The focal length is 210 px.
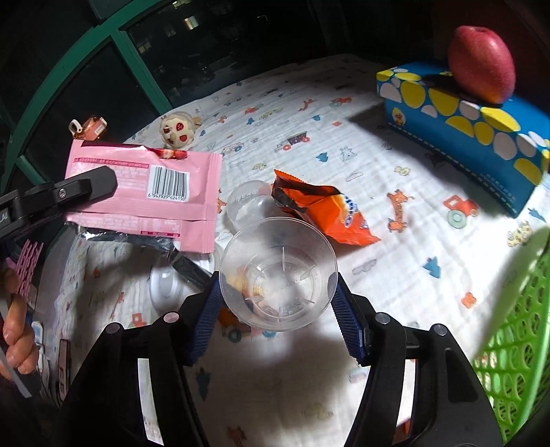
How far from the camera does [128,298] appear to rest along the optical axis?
226 mm

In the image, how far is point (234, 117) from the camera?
438 mm

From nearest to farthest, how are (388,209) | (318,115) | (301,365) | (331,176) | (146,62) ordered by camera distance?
(301,365), (388,209), (331,176), (318,115), (146,62)

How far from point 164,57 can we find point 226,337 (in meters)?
0.692

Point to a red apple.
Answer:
(481,65)

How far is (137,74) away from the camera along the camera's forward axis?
1.301 ft

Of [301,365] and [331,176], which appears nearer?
[301,365]

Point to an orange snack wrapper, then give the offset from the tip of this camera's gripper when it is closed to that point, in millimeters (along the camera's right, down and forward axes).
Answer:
(327, 213), offset (30, -42, -2)

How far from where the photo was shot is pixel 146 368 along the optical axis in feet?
0.518

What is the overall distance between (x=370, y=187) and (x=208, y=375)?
238 millimetres

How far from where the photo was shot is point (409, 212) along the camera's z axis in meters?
0.168

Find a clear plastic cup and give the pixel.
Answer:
(278,275)

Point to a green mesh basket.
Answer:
[516, 326]

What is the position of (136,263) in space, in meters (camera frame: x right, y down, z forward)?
(-0.208, 0.061, 0.261)

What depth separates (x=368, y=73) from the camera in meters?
0.394

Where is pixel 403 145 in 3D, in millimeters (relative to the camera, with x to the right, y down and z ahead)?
(158, -95, 219)

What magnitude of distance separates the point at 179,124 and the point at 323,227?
418 millimetres

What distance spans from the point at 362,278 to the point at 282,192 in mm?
91

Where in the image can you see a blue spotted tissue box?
(463, 137)

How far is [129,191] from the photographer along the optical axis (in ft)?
0.374

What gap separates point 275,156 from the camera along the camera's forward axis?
288 millimetres
